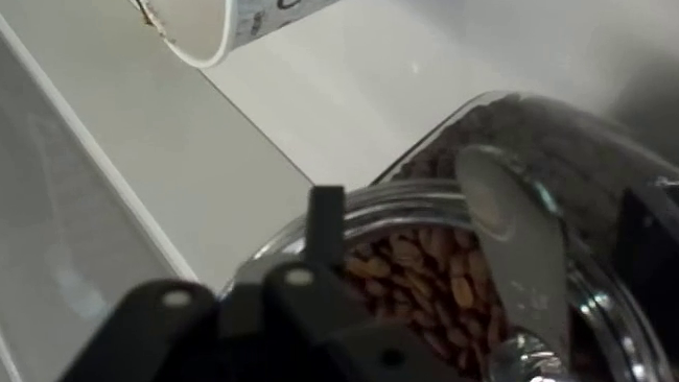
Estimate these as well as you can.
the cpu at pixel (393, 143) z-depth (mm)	not in this picture
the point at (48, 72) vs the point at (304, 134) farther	point at (48, 72)
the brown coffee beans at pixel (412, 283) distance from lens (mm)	211
